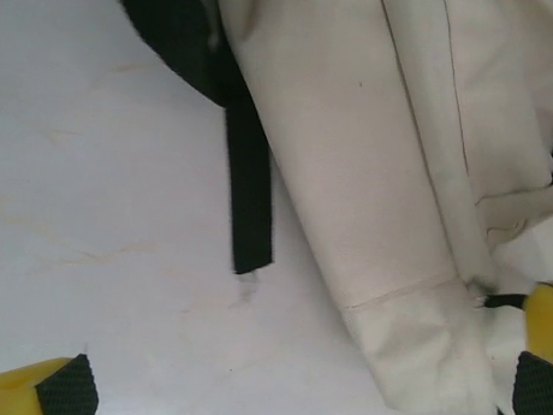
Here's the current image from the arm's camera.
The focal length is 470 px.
Can you tell how far point (274, 267) is from the camera? No need to be exact. Write numbers in words. Twenty-five centimetres.
What's the distance to point (99, 375) from the camera position? No need to be exact. Write numbers in words. Nineteen centimetres.
From this vantage point, how far off is point (94, 128)? No need to be exact. Write numbers in words. Eighteen centimetres.
